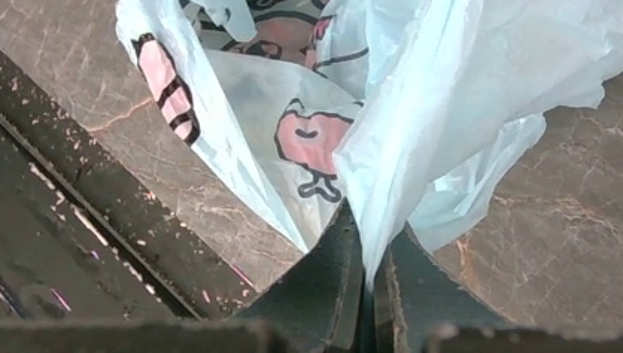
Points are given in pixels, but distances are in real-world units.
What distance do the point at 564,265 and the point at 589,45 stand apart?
0.443 feet

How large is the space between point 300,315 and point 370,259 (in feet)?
0.081

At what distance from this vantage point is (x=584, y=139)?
28.3cm

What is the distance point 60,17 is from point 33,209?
0.128m

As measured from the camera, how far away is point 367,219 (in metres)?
0.121

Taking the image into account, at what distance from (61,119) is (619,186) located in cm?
32.1

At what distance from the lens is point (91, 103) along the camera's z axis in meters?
0.397

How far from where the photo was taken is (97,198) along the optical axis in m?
0.383

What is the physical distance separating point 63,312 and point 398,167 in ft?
0.963

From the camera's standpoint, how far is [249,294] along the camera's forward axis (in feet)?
1.085

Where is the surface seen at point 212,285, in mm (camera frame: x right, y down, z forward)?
(-50, 56, 343)

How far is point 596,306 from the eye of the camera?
0.868ft

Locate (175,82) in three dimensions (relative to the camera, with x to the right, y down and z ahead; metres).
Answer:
(-0.042, -0.029, 0.202)

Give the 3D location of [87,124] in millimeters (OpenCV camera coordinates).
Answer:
(-131, -32, 394)

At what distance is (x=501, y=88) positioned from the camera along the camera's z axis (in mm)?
150

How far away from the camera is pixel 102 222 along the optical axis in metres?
0.377

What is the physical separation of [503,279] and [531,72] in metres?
0.148

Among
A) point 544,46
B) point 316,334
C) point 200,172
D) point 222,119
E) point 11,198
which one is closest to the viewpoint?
point 316,334

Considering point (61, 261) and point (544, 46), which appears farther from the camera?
point (61, 261)

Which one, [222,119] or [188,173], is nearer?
[222,119]

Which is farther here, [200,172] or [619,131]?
[200,172]

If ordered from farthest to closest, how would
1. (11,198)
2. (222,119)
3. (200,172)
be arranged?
(11,198)
(200,172)
(222,119)

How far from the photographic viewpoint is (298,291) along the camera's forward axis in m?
0.091
